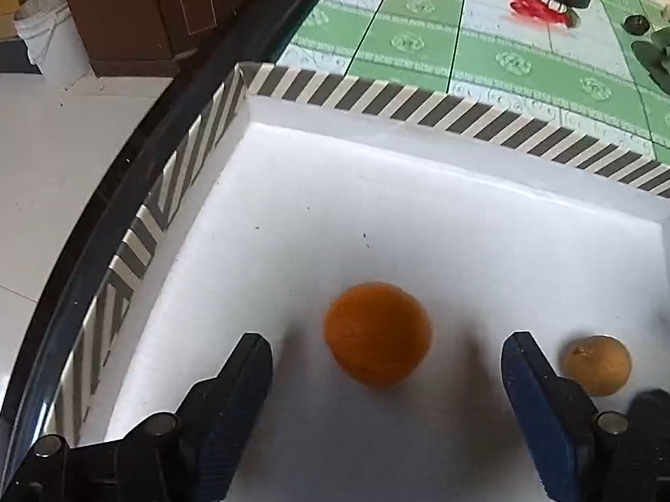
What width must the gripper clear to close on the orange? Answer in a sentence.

Measured across, the orange comes to 3.3 centimeters.

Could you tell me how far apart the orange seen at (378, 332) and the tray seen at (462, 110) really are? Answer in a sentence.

The vector from the orange to the tray has a length of 10.2 centimeters.

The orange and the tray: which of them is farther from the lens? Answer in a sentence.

Of the orange and the tray, the more distant from the viewpoint is the tray.

